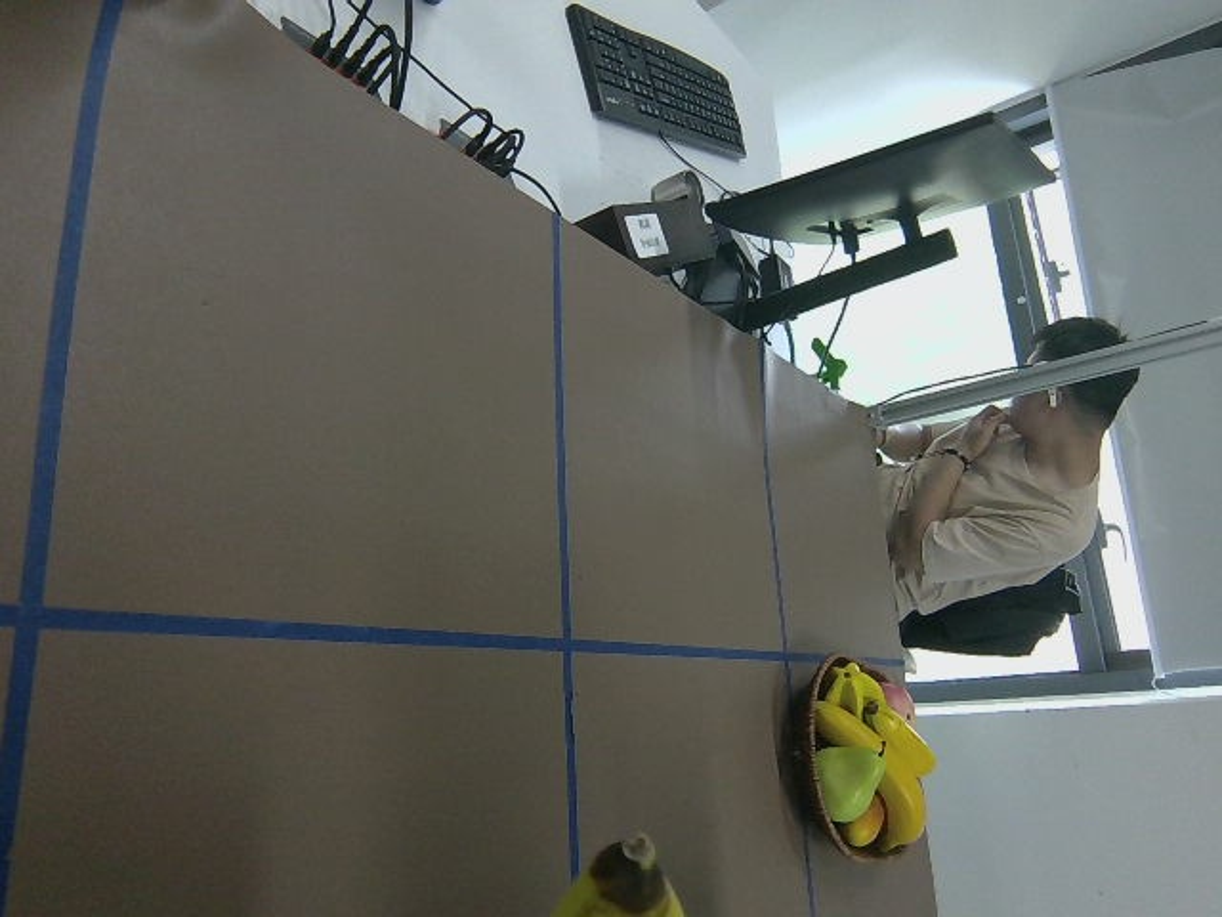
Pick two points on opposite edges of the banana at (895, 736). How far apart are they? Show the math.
Real span ≈ 10.6 cm
Edges: (866, 707), (930, 771)
Span in the image = √((930 - 866)² + (771 - 707)²) = 91 px
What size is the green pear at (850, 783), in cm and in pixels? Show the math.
Real span ≈ 7.4 cm
Edges: (850, 747), (850, 820)
Span in the image = 820 - 747 = 73 px
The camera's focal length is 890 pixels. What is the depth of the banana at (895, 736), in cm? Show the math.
Distance from the camera = focal length × real span / span in the image = 890 × 10.6 / 91 = 103.7 cm
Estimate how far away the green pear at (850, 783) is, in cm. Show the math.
Distance from the camera = focal length × real span / span in the image = 890 × 7.4 / 73 = 90.2 cm
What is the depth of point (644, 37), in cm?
126.3
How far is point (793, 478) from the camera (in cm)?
114.5
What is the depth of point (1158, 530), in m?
2.330
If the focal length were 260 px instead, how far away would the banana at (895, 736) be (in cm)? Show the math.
Distance from the camera = focal length × real span / span in the image = 260 × 10.6 / 91 = 30.3 cm
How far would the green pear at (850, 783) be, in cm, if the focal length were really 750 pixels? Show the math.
Distance from the camera = focal length × real span / span in the image = 750 × 7.4 / 73 = 76.0 cm
